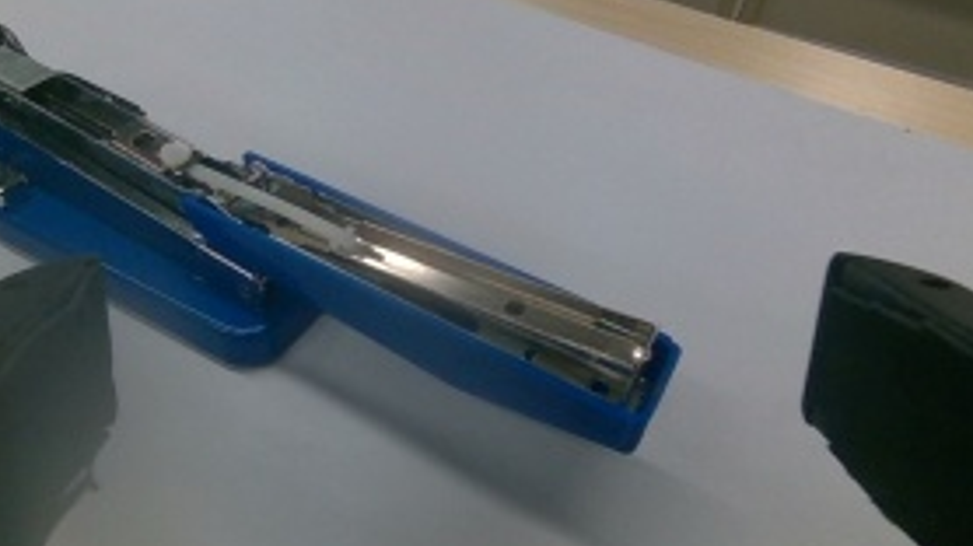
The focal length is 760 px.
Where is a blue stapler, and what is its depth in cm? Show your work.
Pixel: (239, 250)
Edge pixels: (235, 362), (317, 184)
Apparent size = sqrt((317 - 235)^2 + (362 - 184)^2) = 196 px
Physical size: about 4.6 cm
Depth = focal length * physical size / apparent size = 760 * 4.6 / 196 = 17.8 cm
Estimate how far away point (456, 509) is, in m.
0.159
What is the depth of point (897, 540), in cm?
15.9
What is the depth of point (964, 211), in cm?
24.7
